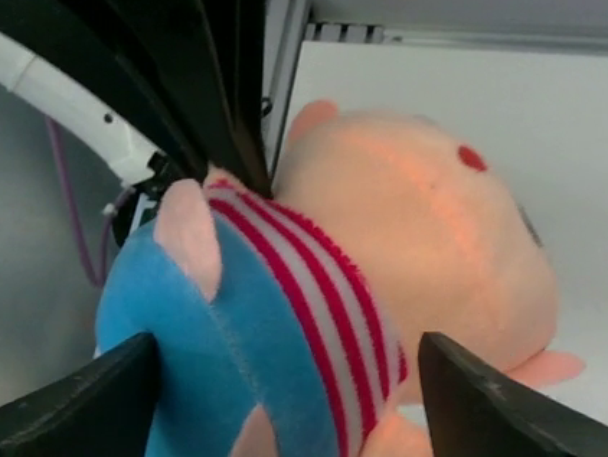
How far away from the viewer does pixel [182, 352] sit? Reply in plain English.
The camera is 13.0 cm from pixel [182, 352].

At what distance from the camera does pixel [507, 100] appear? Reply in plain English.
It's about 57.1 cm away.

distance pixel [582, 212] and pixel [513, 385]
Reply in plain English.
Around 46.4 cm, point to point.

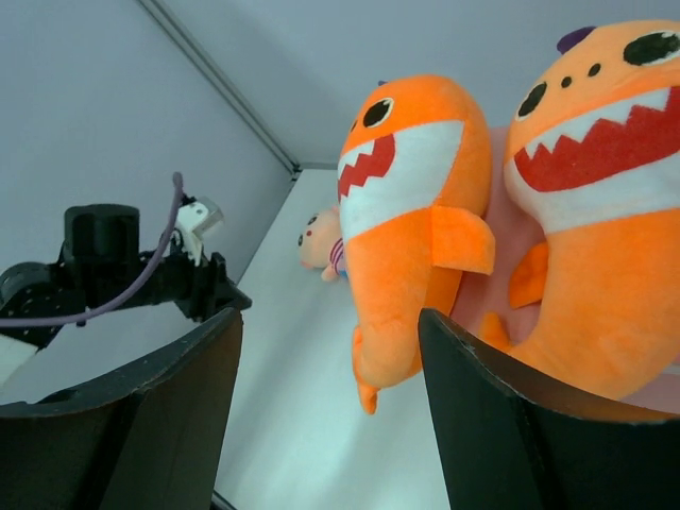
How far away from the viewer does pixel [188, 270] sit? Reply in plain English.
The camera is 50.7 cm from pixel [188, 270].

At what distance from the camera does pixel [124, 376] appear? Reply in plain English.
It's about 8.4 cm away.

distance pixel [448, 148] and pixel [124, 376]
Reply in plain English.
Around 19.9 cm, point to point.

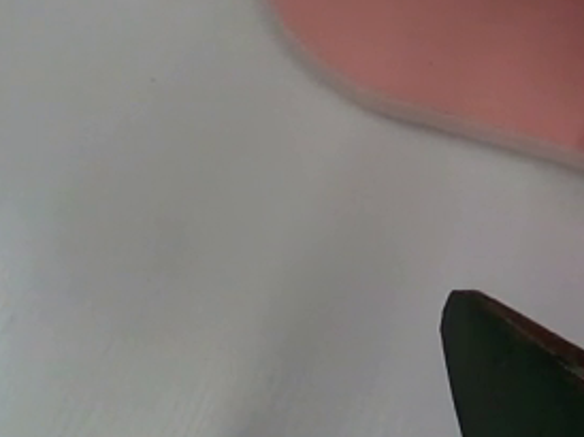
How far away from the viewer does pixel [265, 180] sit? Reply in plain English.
The camera is 34.2 cm from pixel [265, 180].

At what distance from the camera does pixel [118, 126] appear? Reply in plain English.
It's about 35.3 cm away.

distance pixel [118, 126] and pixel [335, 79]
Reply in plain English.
Around 9.4 cm, point to point.

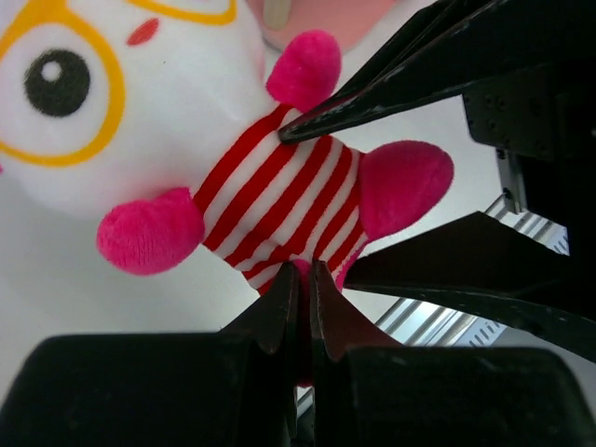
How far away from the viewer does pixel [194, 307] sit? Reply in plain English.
The camera is 41.8 cm from pixel [194, 307].

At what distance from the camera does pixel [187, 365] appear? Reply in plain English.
It's about 3.2 cm away.

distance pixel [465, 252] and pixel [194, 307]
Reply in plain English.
Around 33.9 cm, point to point.

